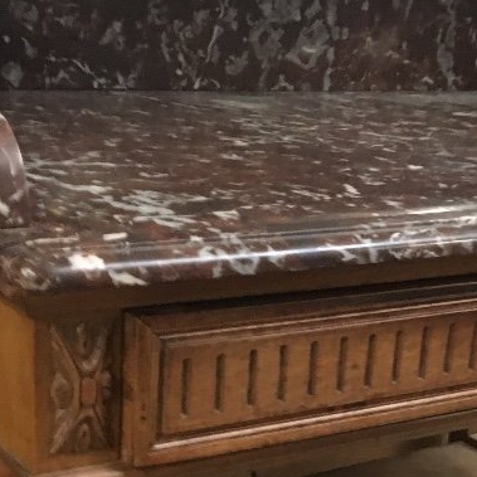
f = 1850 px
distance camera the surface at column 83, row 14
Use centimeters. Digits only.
169.4

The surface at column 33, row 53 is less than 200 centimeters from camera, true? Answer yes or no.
yes

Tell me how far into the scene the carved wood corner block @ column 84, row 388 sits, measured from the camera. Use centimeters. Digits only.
129.0

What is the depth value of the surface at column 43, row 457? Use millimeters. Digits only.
1294

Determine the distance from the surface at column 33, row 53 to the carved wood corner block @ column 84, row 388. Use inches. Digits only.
20.4

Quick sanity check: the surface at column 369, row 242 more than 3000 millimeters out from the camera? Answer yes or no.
no

